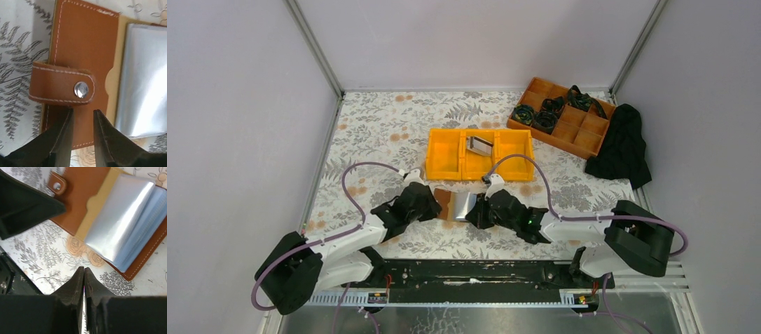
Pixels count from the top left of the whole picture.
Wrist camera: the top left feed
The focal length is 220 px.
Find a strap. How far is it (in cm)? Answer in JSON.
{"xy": [63, 83], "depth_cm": 12.8}
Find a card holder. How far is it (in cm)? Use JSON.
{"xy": [84, 42], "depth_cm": 15.2}
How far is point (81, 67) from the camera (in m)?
0.155
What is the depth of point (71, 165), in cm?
18.2
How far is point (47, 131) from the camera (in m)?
0.102
